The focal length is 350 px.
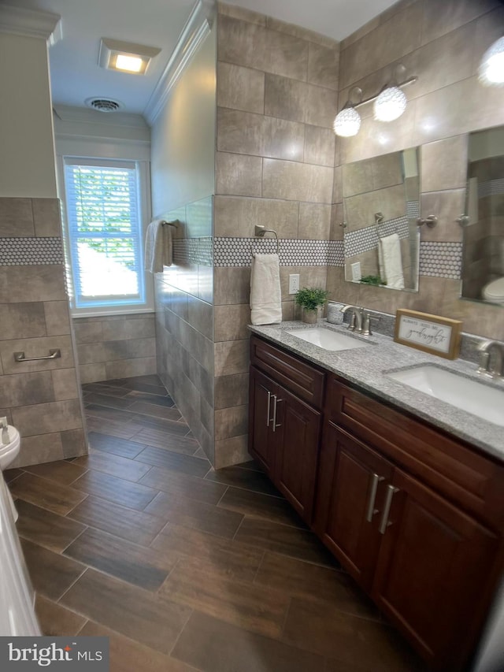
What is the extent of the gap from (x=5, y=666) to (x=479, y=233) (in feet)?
6.22

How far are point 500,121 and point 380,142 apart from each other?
2.03ft

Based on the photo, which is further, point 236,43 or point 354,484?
point 236,43

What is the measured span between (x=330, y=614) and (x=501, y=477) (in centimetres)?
99

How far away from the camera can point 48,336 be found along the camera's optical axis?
2203 millimetres

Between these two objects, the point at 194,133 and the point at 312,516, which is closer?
the point at 312,516

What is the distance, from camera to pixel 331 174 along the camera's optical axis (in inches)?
85.7

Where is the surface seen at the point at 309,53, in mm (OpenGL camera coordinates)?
(326, 1591, -1965)

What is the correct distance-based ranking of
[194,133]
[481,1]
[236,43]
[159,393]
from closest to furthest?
[481,1] → [236,43] → [194,133] → [159,393]

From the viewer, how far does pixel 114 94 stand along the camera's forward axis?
2.76 metres

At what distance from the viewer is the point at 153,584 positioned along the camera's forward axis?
152 cm

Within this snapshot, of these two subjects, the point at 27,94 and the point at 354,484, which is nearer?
the point at 354,484

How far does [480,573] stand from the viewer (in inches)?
36.6

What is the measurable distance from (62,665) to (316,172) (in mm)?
2385

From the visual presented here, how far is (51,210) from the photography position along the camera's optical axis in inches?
81.4

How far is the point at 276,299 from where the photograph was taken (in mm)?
2031

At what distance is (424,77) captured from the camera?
1.58 metres

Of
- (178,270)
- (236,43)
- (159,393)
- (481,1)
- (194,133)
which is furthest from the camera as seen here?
(159,393)

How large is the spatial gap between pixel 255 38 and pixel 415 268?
143cm

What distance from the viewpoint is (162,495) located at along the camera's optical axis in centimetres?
203

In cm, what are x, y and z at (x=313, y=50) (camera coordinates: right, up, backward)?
(35, 161, -197)

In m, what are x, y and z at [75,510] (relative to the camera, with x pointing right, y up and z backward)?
(-0.97, -0.96, -1.92)

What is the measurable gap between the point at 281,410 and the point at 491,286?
43.0 inches
